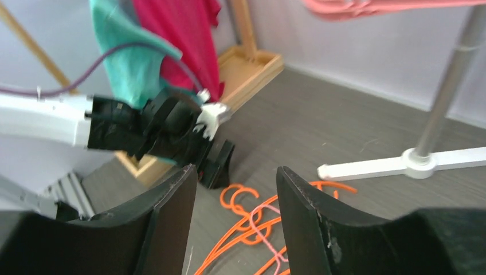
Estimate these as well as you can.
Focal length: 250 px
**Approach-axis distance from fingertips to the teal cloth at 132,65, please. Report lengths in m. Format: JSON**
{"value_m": 0.305}

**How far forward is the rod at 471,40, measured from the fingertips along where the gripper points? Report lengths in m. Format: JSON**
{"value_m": 0.201}

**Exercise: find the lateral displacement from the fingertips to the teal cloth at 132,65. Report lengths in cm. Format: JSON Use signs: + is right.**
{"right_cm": -18.8}

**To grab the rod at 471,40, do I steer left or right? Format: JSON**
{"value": "right"}

